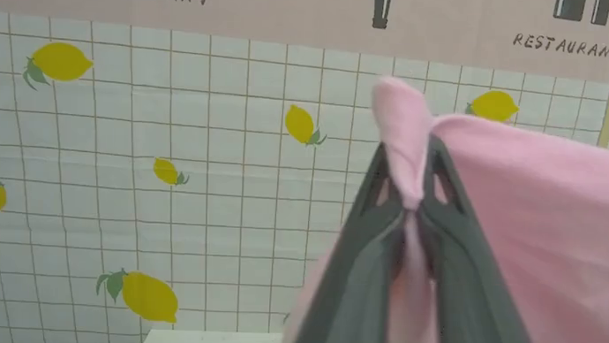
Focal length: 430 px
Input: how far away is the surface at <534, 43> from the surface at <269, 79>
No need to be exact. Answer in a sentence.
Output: I'd say 374 mm.
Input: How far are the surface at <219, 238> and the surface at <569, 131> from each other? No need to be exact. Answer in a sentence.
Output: It's about 546 mm.
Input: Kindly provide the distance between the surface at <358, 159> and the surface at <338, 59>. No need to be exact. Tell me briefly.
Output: Estimated: 147 mm.
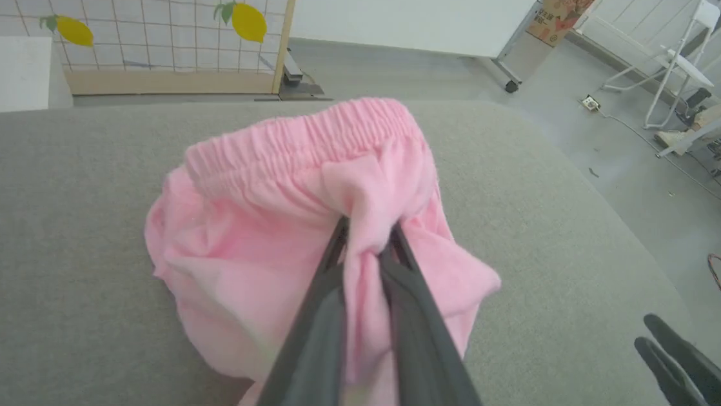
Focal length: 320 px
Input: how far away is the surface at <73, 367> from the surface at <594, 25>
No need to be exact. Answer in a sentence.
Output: I'd say 3507 mm.
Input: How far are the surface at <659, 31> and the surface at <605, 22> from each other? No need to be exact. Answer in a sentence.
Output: It's about 392 mm.
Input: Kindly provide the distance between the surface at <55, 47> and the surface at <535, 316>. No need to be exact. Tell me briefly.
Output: Estimated: 873 mm.
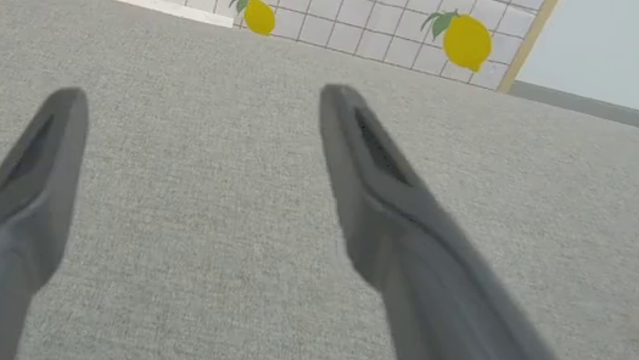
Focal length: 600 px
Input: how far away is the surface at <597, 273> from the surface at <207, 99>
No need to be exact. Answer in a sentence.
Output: I'd say 217 mm.
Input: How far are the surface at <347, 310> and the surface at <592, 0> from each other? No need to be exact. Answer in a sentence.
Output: It's about 1050 mm.
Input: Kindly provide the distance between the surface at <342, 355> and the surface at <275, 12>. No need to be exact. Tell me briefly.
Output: Estimated: 770 mm.
